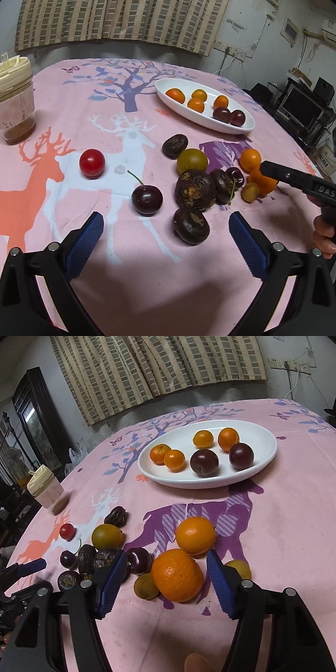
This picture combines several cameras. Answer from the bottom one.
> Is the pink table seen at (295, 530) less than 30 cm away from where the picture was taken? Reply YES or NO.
YES
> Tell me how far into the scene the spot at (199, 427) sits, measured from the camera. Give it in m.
roughly 0.354 m
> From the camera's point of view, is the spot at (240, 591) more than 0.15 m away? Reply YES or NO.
NO
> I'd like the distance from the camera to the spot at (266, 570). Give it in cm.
roughly 11.5 cm
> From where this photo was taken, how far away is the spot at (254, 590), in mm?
roughly 60 mm
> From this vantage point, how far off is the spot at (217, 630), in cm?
roughly 9.3 cm
